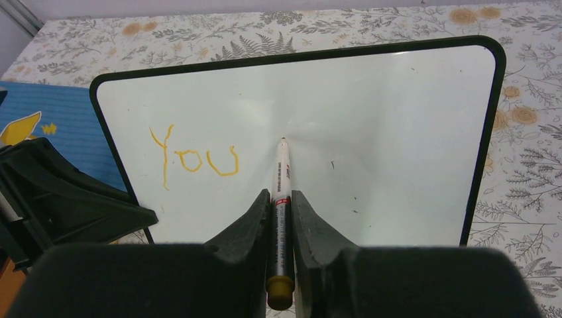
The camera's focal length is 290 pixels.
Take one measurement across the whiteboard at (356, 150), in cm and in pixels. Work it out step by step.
True span ≈ 30.2 cm
Opposite edges: (122, 172), (488, 139)
Span in pixels = sqrt((488 - 122)^2 + (172 - 139)^2) = 367 px
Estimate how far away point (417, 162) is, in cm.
23.1
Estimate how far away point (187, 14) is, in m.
0.573
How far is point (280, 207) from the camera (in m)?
0.128
